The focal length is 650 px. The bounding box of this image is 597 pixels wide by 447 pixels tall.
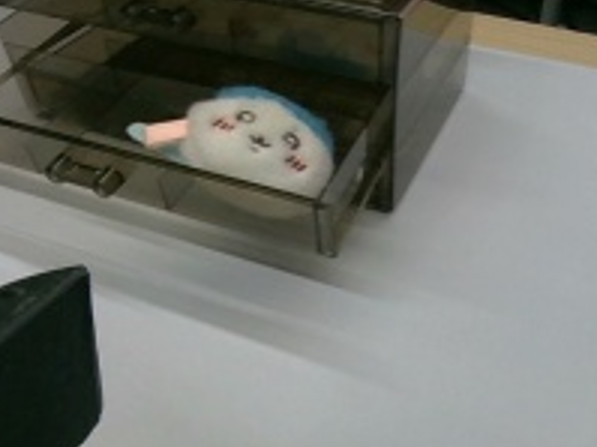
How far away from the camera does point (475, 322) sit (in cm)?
27.1

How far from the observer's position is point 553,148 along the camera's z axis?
1.171 feet

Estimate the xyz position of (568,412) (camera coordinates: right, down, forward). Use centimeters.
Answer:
(10.2, 7.1, 23.5)

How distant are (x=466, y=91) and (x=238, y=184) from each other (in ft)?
0.691

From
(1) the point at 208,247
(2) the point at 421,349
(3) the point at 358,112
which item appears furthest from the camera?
(1) the point at 208,247

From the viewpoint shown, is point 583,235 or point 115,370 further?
point 583,235

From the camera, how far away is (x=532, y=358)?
0.836 feet

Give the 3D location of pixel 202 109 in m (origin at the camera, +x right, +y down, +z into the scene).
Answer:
(-0.038, -0.046, 0.271)

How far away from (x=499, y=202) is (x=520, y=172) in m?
0.029

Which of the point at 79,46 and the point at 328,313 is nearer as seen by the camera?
the point at 328,313

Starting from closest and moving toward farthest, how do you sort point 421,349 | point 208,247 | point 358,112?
1. point 421,349
2. point 358,112
3. point 208,247

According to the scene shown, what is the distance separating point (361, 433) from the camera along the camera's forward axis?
237 millimetres

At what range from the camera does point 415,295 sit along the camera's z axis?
284 millimetres

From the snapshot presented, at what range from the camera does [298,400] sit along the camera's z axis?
0.249 m

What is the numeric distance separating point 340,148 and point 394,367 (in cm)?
9.9

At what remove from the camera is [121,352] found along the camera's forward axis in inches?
10.76

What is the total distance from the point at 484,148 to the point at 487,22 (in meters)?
0.201

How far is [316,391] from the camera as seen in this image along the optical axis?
0.825 feet

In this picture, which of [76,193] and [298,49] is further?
[76,193]

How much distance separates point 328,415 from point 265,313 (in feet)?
0.189

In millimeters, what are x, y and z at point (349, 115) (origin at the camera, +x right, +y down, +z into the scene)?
(23, -48, 291)

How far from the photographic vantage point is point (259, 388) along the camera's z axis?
25.5 cm

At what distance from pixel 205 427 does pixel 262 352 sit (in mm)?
39
